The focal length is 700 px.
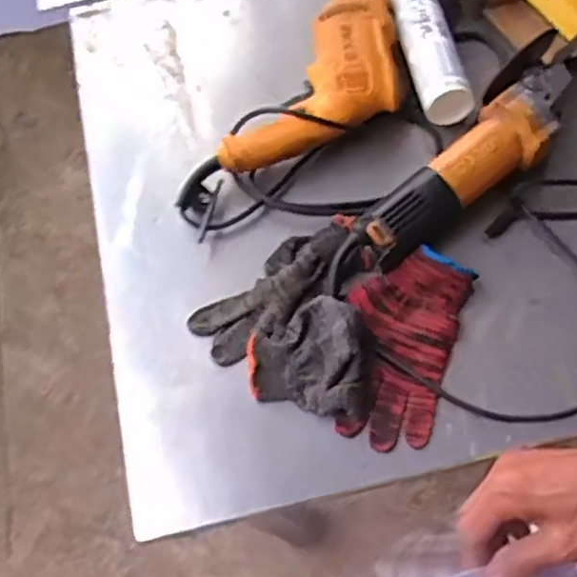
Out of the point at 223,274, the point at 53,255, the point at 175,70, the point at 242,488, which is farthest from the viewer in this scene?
the point at 53,255

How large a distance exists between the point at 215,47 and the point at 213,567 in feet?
3.180

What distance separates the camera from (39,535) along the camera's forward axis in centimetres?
140.4

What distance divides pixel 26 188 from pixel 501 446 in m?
1.377

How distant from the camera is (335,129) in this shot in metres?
0.720

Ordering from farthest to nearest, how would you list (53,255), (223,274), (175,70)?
(53,255) > (175,70) > (223,274)

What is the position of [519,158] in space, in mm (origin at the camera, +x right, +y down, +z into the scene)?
(219, -123, 663)

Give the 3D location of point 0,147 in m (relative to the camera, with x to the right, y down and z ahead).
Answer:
(-0.678, -0.332, 1.718)

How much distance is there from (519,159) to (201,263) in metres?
0.332

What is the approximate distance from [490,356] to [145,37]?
1.784 feet

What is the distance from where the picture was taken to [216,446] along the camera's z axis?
2.169 feet

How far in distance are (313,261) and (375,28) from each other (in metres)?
0.258

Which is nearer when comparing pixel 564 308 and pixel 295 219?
pixel 564 308

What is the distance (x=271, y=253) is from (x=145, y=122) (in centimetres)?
21.7

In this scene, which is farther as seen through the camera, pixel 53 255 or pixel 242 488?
pixel 53 255

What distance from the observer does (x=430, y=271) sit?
66.4cm

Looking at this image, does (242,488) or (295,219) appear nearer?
(242,488)

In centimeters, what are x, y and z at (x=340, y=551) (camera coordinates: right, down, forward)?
(9.9, 50.1, 132.0)

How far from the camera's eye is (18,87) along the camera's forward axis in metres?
1.739

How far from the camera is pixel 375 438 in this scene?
25.19 inches

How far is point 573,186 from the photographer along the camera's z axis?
690mm

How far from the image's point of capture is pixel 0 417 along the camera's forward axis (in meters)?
1.504

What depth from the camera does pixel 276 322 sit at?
683 mm
